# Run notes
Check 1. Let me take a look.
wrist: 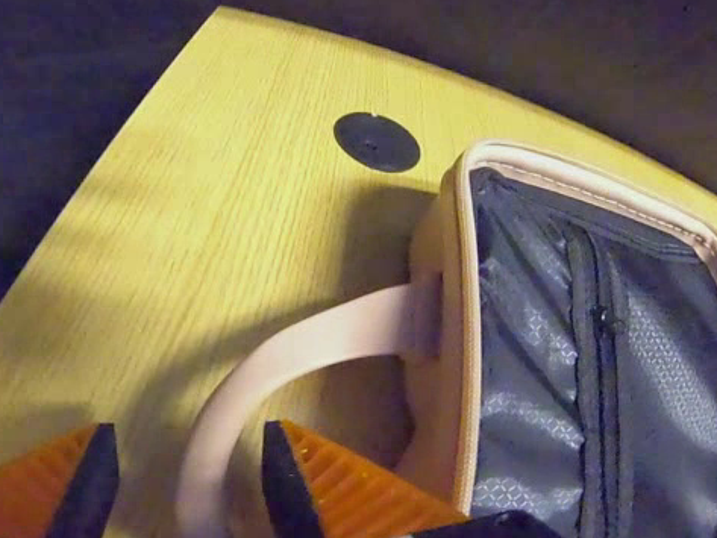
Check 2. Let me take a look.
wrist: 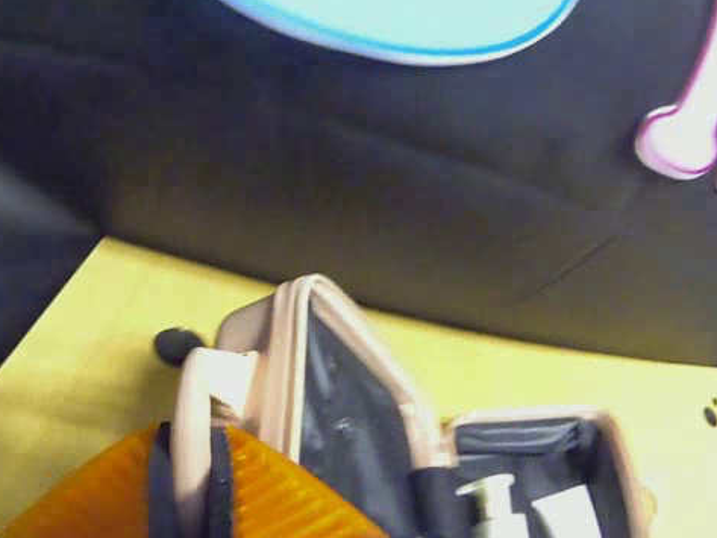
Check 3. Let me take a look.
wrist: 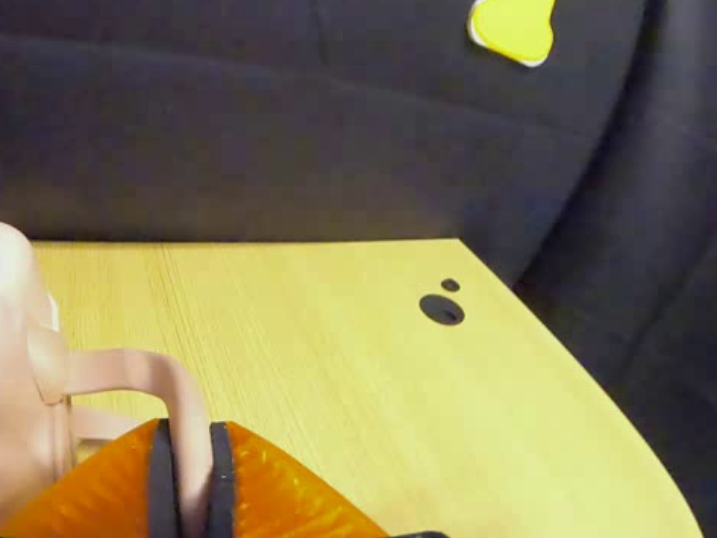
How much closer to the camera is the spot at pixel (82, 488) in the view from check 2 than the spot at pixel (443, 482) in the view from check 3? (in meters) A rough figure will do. 0.30 metres.
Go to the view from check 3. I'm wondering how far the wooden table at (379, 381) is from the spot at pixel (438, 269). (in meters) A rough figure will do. 0.25 metres.
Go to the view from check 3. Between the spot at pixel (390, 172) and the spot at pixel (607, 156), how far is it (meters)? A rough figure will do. 0.49 metres.
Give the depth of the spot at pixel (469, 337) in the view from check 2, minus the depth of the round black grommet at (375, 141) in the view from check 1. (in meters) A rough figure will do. 0.32 metres.
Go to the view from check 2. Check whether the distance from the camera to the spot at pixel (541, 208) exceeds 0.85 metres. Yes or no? No.
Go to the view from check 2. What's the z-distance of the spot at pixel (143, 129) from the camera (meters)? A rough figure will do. 0.34 metres.
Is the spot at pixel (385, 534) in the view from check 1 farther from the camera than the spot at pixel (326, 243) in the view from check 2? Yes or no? No.
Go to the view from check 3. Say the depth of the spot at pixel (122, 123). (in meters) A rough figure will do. 0.33 metres.
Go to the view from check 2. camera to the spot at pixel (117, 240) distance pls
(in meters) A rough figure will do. 0.49 metres.
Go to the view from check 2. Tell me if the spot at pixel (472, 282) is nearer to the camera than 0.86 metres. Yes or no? Yes.
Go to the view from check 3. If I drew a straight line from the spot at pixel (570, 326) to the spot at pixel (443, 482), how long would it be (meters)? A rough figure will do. 0.63 metres.
